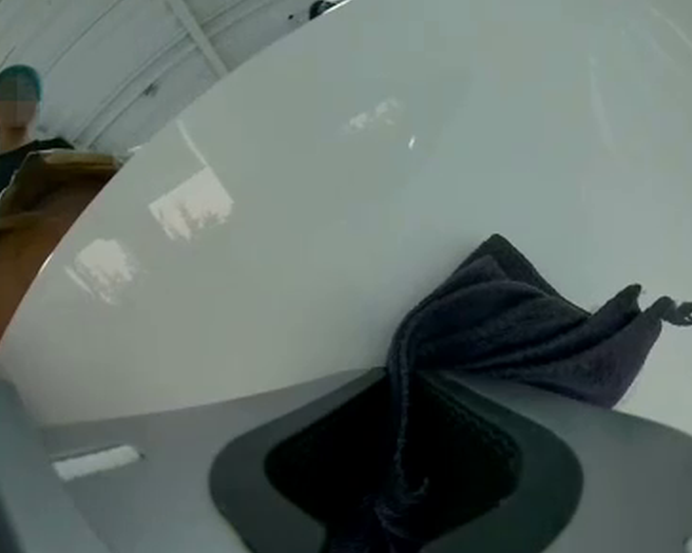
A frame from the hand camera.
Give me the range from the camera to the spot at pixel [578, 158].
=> 12cm
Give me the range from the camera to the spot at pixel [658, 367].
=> 11cm
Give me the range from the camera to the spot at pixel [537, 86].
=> 12cm
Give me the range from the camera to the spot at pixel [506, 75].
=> 12cm
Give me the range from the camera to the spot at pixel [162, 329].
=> 12cm
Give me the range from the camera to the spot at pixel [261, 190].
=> 12cm
